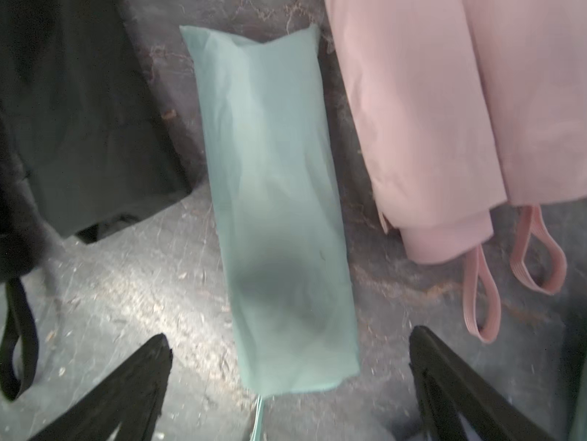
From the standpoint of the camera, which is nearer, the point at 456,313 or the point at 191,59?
the point at 191,59

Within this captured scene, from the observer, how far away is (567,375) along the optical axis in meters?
0.181

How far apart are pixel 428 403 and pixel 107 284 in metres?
0.173

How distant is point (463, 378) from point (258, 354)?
0.275ft

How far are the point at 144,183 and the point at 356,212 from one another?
12.3 centimetres

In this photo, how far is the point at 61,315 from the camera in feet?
0.479

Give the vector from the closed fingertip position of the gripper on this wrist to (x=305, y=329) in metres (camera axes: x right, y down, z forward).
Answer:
(0.008, 0.000, 0.023)

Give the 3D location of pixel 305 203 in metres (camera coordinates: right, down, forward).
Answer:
(0.005, -0.008, 0.115)

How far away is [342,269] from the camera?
4.94 inches

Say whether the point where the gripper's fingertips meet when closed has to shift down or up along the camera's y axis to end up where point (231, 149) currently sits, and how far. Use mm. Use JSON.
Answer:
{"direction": "up", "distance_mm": 80}

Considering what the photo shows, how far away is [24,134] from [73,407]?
0.131m

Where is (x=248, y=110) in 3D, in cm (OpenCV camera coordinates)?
(-2.1, -4.7, 11.1)

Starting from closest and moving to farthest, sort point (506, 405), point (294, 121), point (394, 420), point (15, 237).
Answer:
point (506, 405) → point (294, 121) → point (15, 237) → point (394, 420)

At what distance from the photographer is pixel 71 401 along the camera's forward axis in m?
0.149

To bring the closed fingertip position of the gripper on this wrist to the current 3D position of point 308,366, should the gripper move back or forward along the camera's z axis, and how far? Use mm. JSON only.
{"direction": "forward", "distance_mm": 30}

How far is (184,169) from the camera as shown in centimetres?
14.9

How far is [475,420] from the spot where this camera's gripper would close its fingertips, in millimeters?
58

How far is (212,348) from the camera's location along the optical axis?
15.6 centimetres

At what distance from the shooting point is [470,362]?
0.174 meters

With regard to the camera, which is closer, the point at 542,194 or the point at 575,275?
the point at 542,194

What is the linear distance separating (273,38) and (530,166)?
0.164 m

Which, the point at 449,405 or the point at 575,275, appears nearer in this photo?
the point at 449,405

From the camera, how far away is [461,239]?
13.7cm

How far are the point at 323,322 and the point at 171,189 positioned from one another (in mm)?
101

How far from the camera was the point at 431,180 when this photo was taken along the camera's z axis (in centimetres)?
12.6

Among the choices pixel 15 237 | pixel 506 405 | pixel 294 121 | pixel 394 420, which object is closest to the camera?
pixel 506 405

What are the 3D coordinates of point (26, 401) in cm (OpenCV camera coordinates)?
(-16.2, 10.2, 14.6)
